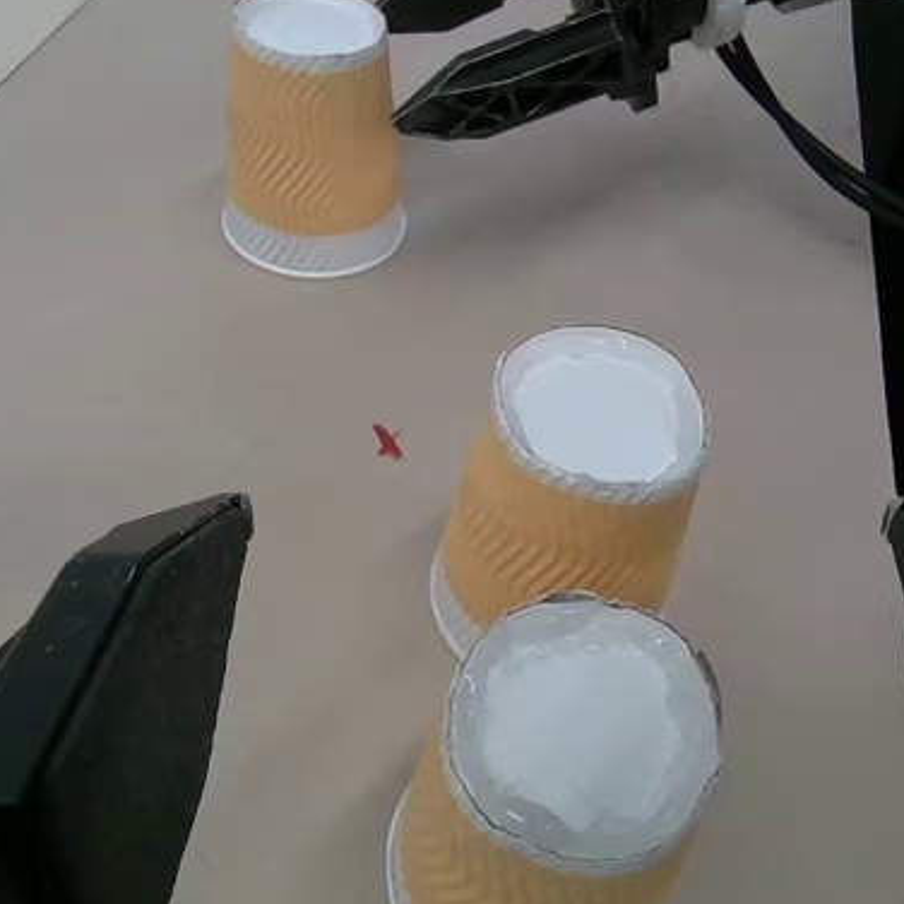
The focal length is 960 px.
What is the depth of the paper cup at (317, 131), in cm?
32.8
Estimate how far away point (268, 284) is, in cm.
35.0
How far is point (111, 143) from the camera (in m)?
0.39
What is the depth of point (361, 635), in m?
0.26
